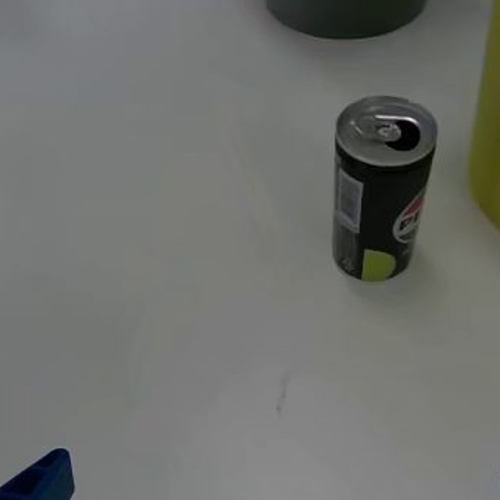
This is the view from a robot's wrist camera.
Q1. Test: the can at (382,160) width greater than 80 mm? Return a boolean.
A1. false

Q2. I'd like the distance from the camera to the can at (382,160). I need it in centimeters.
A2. That's 29 cm.

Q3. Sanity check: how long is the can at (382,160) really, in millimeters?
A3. around 109 mm

